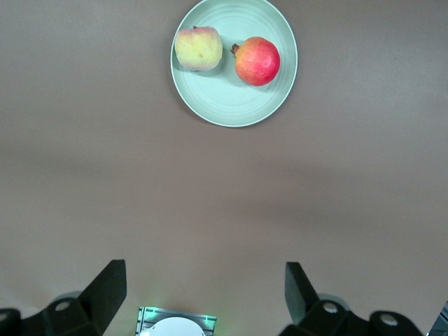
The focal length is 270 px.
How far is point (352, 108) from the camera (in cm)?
53.3
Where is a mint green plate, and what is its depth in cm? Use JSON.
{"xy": [215, 94], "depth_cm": 51.3}
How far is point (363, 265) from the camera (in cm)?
64.7
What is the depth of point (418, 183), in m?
0.586
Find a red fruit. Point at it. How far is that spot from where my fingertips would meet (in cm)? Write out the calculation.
Where the fingertips would meet: pixel (207, 267), depth ≈ 16.4 cm
Red fruit: pixel (257, 62), depth ≈ 43.4 cm
Ahead = object depth - fingertip depth = 43.4 - 16.4 = 27.0 cm
Right of the fingertips ≈ 6.1 cm
Down from the fingertips ≈ -23.1 cm
Straight-line distance = sqrt(ahead^2 + right^2 + down^2) = sqrt(27.0^2 + 6.1^2 + (-23.1)^2) = 36.1 cm
